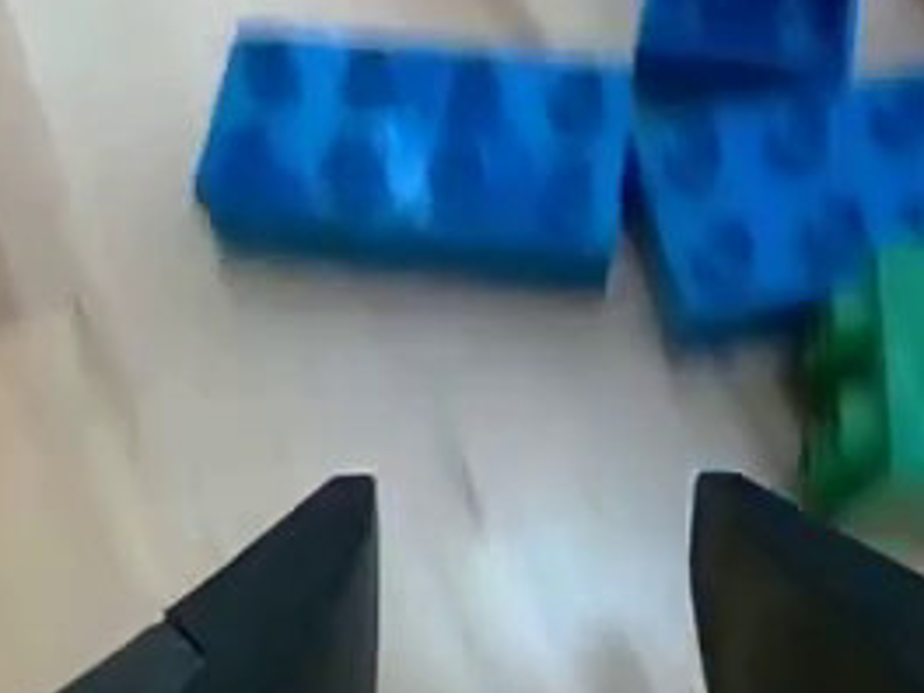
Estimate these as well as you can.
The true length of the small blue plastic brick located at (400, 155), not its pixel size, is 0.062 meters.
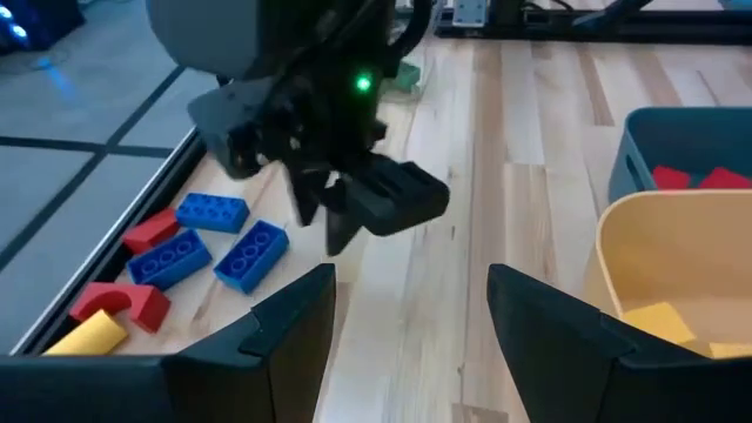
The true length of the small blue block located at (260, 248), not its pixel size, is 0.067 meters.
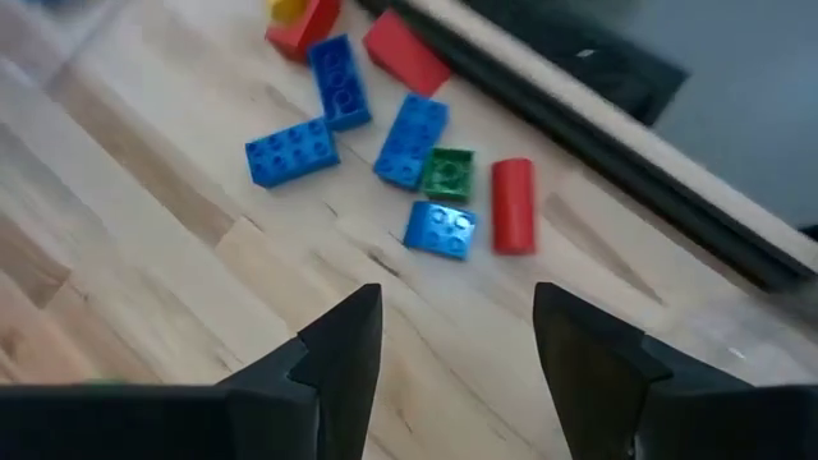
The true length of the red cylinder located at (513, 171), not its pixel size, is 0.062 meters.
